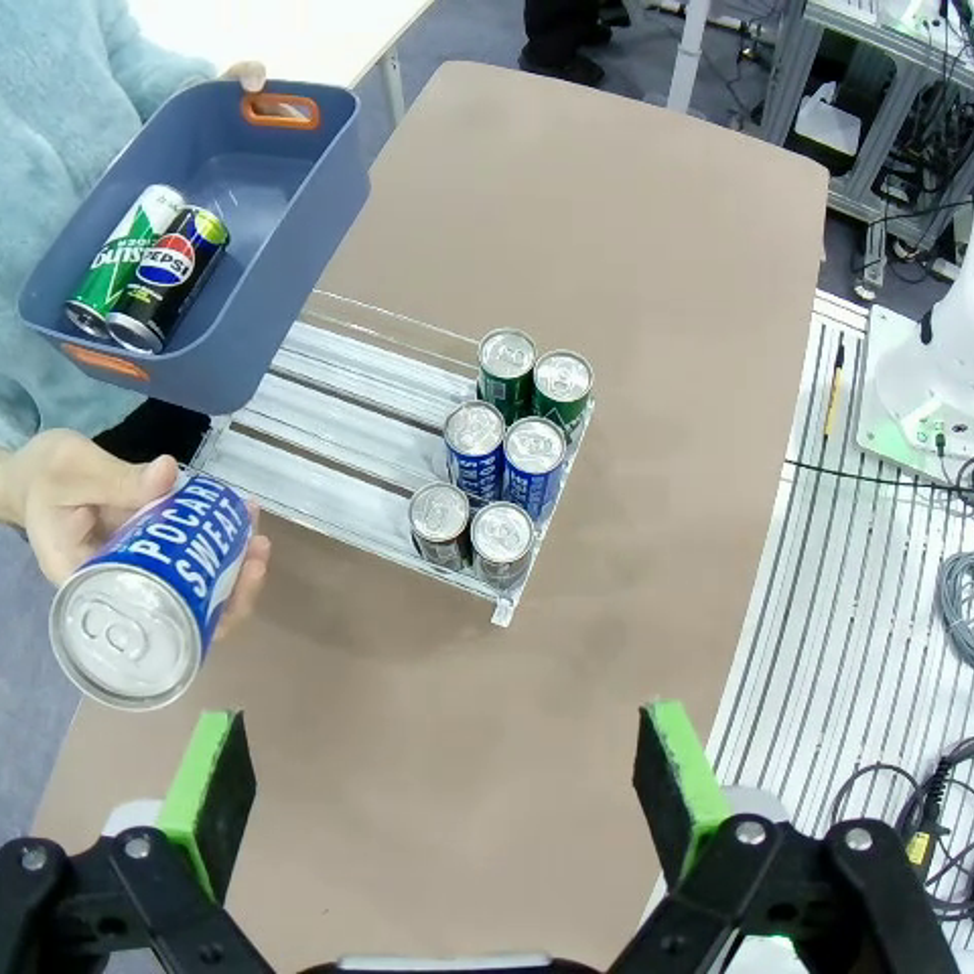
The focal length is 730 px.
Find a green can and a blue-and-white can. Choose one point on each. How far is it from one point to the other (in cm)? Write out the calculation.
Green can: at (508, 354), depth ≈ 62.9 cm
Blue-and-white can: at (534, 441), depth ≈ 59.5 cm
Difference in the image plane ≈ 8.1 cm
Depth difference = 62.9 − 59.5 = 3.4 cm
Distance = √(difference in the image plane² + depth difference²) = √(8.1² + 3.4²) = 8.8 cm
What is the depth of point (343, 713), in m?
0.669
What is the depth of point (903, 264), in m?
1.841
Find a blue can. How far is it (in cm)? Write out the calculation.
Pixel: (475, 427)
Edge pixels: (449, 453), (502, 453)
Apparent size = 502 − 449 = 53 px
Real size ≈ 4.4 cm
Depth = focal length × real size ÷ apparent size = 730 × 4.4 ÷ 53 = 60.6 cm
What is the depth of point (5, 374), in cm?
60.0
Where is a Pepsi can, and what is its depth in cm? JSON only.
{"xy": [173, 264], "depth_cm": 51.2}
